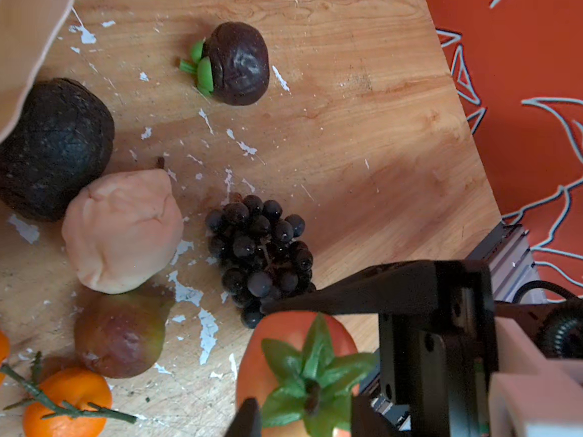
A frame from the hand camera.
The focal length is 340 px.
(1) how wide the brown-green fruit seen at <119, 334> is? In millimetres, please.
Solution: roughly 51 millimetres
(2) how far between the dark avocado seen at <52, 148> and the brown-green fruit seen at <119, 334>
In millimetres, please.
Solution: roughly 103 millimetres
